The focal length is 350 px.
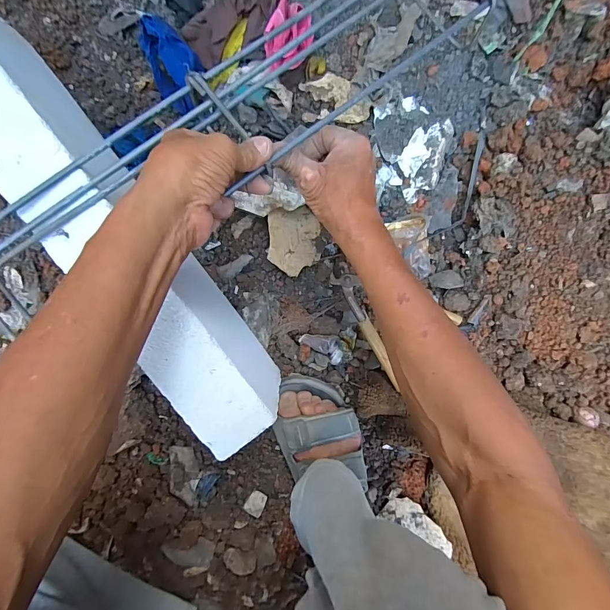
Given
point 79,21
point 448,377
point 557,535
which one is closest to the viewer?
point 557,535

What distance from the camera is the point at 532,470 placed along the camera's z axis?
0.829 feet

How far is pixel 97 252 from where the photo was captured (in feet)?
0.794

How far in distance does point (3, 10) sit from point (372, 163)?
587 millimetres

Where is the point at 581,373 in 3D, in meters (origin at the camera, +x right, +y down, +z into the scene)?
(0.438, 0.109, 0.540)

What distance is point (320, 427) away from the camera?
0.510 meters

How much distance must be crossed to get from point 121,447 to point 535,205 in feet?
2.379

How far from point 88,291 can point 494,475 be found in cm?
31.9

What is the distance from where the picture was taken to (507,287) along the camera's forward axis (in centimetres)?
54.8

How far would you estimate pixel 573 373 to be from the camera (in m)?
0.542

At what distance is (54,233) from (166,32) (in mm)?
327

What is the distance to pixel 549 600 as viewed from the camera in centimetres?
17.4

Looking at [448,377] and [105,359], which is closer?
[105,359]

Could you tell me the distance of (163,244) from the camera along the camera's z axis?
0.269m

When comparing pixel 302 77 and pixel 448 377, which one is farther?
pixel 302 77

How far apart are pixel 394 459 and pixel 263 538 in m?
0.247

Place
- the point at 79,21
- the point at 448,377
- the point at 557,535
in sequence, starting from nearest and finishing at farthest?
the point at 557,535
the point at 448,377
the point at 79,21

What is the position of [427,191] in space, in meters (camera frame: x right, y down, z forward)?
(0.206, -0.188, 0.584)

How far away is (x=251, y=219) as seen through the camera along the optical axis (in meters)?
0.561

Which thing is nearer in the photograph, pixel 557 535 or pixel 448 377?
pixel 557 535

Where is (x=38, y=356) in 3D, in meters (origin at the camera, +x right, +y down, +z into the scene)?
(-0.153, 0.030, 0.204)

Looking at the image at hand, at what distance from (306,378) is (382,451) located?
0.173m

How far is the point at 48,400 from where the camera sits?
198mm
